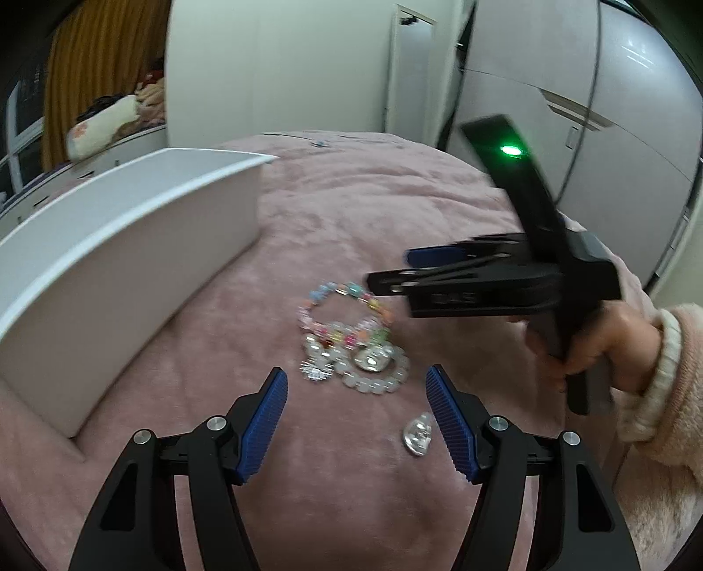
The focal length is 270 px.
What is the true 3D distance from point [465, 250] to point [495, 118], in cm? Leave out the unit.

12.5

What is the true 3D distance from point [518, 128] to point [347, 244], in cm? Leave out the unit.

167.4

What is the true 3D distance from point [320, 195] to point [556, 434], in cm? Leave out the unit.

40.8

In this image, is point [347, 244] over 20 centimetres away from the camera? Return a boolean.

true

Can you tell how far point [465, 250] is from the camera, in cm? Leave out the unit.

20.9

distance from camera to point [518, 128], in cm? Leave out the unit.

116.0

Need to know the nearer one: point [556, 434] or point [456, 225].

point [556, 434]

